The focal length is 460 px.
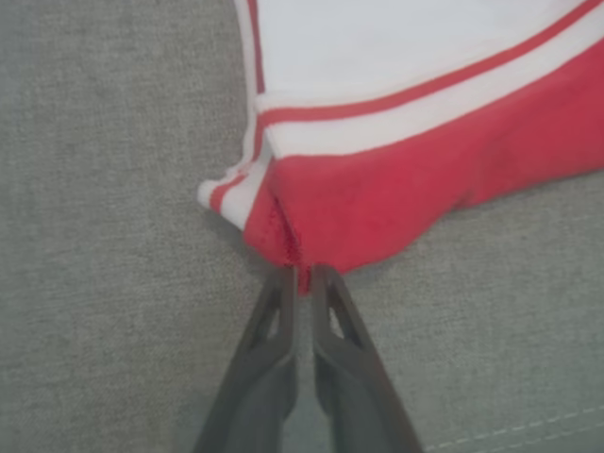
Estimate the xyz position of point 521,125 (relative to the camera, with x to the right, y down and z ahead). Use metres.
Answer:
(0.064, -0.029, 0.133)

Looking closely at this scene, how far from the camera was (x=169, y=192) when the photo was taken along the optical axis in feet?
0.42

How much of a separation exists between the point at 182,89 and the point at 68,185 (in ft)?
0.13

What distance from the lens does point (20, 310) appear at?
120mm

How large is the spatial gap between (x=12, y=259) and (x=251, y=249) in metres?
0.06

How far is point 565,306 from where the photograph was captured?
0.443 feet

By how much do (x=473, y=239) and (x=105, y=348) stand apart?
0.11 metres

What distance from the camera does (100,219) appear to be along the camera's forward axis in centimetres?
12.5

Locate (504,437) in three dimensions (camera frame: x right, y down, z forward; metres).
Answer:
(0.059, 0.062, 0.129)

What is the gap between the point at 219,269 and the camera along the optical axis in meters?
0.13

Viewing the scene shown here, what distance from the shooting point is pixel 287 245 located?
12.0 cm

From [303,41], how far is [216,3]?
29 mm

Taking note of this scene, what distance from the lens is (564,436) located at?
5.17 inches

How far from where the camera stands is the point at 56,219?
124mm

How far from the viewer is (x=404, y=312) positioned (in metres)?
0.13

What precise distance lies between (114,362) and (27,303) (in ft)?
0.09

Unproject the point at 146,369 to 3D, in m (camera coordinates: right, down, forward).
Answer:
(-0.041, 0.038, 0.121)

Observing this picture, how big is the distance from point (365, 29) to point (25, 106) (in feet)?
0.32
